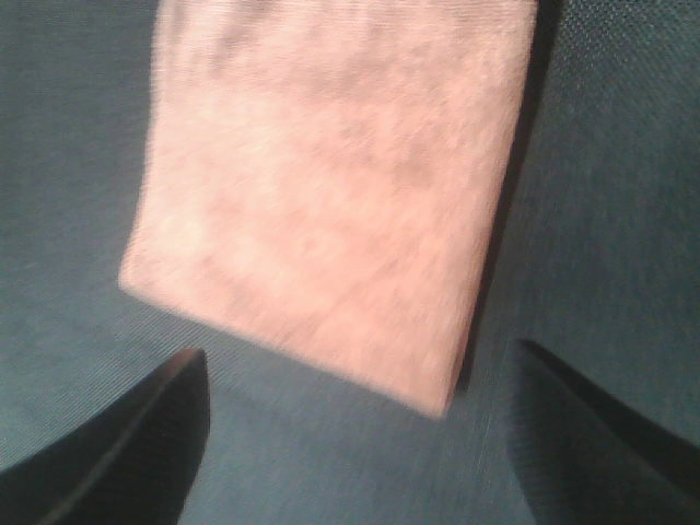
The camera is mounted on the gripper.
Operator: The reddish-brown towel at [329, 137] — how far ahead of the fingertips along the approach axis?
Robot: The reddish-brown towel at [329, 137]: 11.9 cm.
